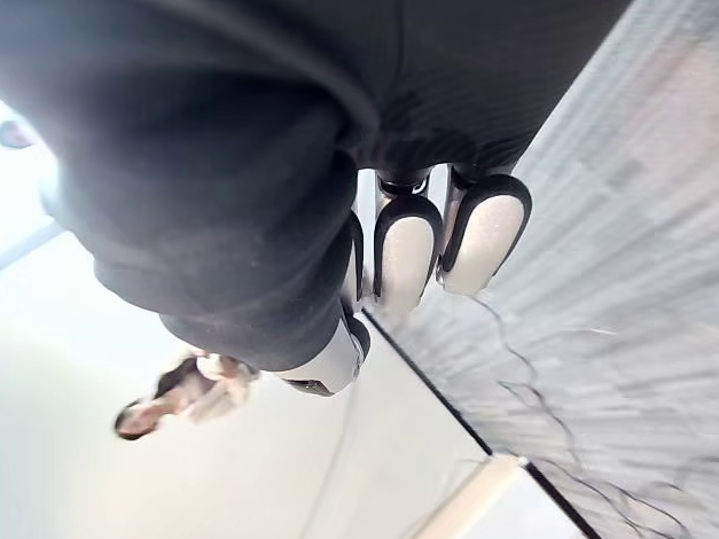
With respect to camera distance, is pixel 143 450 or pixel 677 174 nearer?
pixel 677 174

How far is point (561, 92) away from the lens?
0.08m

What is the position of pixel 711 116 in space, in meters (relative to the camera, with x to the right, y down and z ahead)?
(0.514, -0.224, 0.516)

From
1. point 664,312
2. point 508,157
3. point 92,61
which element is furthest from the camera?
point 664,312

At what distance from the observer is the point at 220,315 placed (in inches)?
2.64

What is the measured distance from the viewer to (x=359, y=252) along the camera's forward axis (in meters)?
0.11

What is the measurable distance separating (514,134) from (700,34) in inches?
25.57

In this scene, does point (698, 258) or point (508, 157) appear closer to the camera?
point (508, 157)

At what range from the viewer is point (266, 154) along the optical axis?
5.5 centimetres

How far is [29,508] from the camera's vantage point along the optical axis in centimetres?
128.5

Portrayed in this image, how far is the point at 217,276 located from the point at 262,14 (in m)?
0.04

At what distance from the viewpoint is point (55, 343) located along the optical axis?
1.57 m

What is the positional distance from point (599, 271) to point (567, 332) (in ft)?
0.77

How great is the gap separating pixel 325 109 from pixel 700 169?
2.463 ft

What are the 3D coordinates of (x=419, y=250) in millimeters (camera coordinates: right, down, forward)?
(17, -5, 99)

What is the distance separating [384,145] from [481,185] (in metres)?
0.03

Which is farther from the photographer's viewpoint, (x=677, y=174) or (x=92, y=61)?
(x=677, y=174)

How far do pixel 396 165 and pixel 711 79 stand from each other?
68.4 cm

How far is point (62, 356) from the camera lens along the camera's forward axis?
5.096ft

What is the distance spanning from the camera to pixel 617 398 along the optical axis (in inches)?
37.33

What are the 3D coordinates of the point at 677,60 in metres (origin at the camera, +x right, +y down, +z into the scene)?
(0.452, -0.298, 0.506)

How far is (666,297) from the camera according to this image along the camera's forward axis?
2.296ft

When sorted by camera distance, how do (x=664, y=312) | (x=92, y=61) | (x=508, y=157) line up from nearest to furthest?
(x=92, y=61)
(x=508, y=157)
(x=664, y=312)
